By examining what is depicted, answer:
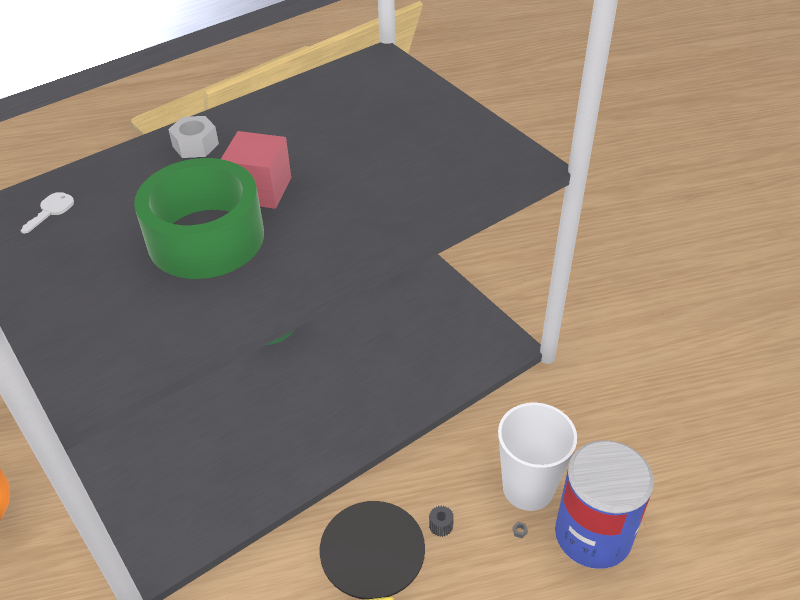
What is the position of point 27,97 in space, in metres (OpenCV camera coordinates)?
(-0.190, -0.103, 0.441)

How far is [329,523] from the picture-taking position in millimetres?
844

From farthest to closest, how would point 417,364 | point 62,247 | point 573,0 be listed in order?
point 573,0 > point 417,364 > point 62,247

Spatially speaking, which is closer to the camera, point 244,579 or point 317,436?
point 244,579

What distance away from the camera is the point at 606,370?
0.976 metres

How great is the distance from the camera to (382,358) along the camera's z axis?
978mm

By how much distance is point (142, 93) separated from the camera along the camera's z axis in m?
1.386

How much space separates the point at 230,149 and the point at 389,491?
1.221 ft

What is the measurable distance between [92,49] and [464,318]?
2.048ft

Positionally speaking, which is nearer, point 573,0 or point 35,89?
point 35,89

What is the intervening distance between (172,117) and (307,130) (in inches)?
21.46

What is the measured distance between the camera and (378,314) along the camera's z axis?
1.025 m

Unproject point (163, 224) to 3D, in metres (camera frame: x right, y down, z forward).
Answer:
(-0.187, -0.060, 0.681)

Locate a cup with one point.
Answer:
(537, 445)

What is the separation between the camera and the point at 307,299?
0.689 m

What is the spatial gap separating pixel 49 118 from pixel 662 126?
941 mm

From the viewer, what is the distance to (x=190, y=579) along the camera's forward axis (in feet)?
2.643

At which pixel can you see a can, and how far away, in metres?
[603, 503], 0.735 metres

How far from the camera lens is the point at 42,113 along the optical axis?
1.351 meters
